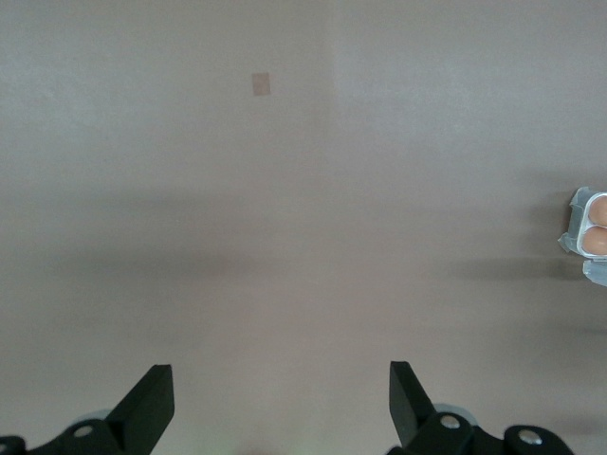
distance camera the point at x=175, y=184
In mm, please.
~542 mm.
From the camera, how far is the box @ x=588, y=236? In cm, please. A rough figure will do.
~54 cm.
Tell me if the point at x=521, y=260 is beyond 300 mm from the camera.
Yep.
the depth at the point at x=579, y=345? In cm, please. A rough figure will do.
~62 cm.
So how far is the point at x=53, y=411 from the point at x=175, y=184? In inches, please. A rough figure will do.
~18 in.
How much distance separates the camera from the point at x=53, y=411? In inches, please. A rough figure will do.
~25 in.
